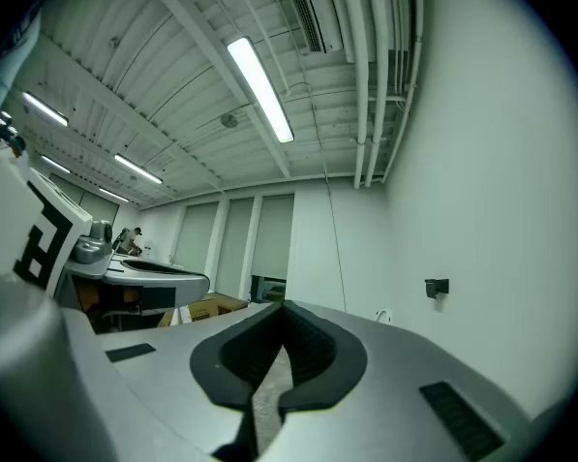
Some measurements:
[request] 5 feet — is the surface at (322, 240) closer than that to the camera?
[reply] No.
[request] Give an estimate of the distance between the surface at (406, 168) and the surface at (214, 110). I need it in feet.
[reply] 8.2 feet.
[request] The surface at (322, 261) or the surface at (277, 175), which one's closer?
[reply] The surface at (322, 261).
[request] Estimate the distance from the camera to the surface at (406, 168). I need it in feet.
[reply] 4.4 feet.
[request] Compare the surface at (214, 110) with the surface at (169, 290): which one is closer to the camera?
[reply] The surface at (169, 290).
